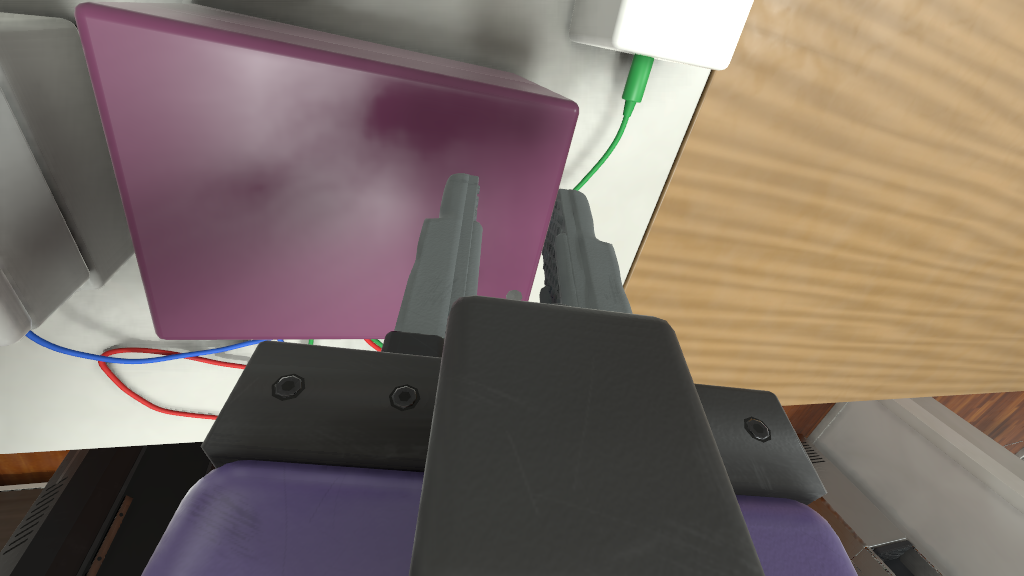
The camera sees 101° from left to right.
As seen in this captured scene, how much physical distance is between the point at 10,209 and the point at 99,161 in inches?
2.92

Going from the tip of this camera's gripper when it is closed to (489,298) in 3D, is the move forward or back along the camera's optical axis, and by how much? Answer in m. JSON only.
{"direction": "back", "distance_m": 0.099}

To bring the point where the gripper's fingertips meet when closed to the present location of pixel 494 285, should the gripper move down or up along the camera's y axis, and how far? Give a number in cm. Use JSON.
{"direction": "down", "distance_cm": 2.5}

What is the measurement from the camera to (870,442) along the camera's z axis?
2.326 meters

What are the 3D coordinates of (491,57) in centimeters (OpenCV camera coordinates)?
(-1.4, -16.1, 29.8)

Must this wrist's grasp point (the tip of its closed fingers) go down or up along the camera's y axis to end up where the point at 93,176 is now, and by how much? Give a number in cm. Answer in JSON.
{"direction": "up", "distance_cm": 3.6}

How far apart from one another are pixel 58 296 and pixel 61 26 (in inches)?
5.56

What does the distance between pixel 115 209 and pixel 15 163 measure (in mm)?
71

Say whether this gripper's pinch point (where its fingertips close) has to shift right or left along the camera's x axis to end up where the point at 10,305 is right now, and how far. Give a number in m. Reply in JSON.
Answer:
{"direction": "left", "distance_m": 0.213}

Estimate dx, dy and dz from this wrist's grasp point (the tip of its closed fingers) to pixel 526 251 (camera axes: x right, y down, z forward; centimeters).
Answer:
(0.8, 0.5, 9.2)

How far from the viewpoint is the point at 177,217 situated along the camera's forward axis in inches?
7.47

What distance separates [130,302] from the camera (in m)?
0.321

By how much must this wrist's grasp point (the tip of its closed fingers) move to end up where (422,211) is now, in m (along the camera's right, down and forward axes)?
(-0.046, -0.013, 0.062)

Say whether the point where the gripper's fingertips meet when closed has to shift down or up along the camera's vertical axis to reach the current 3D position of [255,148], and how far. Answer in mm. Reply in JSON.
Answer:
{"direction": "up", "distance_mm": 33}

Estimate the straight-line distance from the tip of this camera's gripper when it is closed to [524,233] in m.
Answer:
0.086

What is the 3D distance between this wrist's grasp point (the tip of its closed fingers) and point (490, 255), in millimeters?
88

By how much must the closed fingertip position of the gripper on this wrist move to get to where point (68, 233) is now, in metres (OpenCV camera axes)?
(-0.226, -0.001, 0.061)

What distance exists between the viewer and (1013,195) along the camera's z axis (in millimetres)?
541

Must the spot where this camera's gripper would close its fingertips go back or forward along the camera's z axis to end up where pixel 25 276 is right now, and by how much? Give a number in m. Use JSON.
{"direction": "forward", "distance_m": 0.034}

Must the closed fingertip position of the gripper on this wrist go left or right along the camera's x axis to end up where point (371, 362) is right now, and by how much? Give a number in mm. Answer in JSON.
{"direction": "left", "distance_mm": 24}
